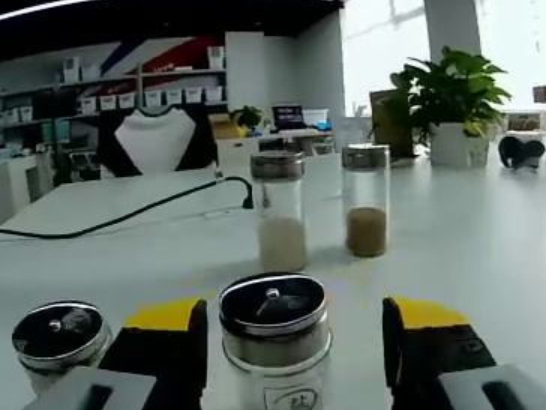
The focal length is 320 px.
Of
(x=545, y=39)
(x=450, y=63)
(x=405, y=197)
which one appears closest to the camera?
(x=405, y=197)

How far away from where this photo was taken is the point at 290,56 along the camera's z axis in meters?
5.05

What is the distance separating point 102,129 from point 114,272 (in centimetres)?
91.9

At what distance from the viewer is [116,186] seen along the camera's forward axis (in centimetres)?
85.8

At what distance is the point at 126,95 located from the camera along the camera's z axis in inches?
173.58

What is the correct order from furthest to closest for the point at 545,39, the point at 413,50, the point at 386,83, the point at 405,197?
the point at 386,83
the point at 413,50
the point at 545,39
the point at 405,197

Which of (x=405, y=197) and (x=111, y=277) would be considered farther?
(x=405, y=197)

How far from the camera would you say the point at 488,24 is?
1.82m

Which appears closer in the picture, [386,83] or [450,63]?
[450,63]

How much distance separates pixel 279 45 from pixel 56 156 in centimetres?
398.6

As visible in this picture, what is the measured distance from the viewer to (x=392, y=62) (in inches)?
121.54

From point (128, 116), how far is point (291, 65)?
15.008 ft

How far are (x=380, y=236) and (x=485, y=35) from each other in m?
2.64

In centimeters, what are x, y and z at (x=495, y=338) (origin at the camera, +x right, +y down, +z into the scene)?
(15.5, 10.4, 17.1)

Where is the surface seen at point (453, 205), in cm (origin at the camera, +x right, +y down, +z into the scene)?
(30.8, 0.8, 47.8)

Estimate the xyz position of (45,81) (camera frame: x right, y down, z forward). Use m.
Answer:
(-3.833, -1.840, 3.922)

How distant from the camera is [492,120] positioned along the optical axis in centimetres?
75.1

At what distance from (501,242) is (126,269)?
45.2cm

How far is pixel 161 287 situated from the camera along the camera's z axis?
30.3cm

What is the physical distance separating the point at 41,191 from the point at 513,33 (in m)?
4.99

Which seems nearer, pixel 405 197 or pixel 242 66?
pixel 405 197

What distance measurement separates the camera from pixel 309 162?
1091 mm

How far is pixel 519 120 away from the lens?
1.39 m
